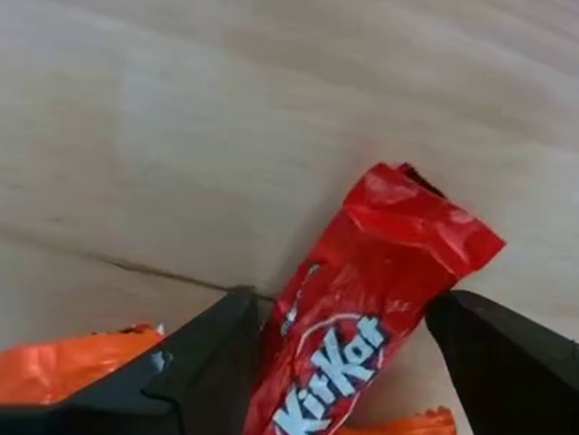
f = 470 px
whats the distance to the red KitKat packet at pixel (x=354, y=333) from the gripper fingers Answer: about 13 mm
